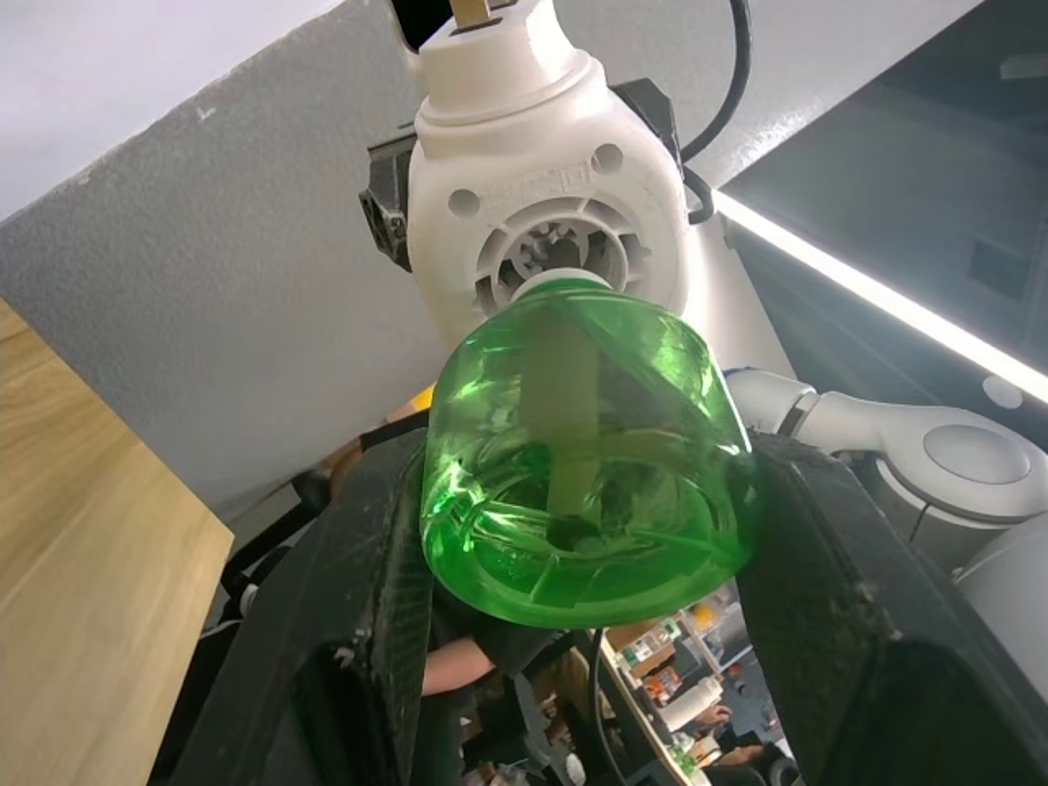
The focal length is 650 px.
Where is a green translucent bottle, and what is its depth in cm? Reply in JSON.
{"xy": [591, 495], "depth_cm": 7.7}
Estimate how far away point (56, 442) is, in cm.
38.9
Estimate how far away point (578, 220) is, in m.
0.116
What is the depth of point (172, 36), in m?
0.502
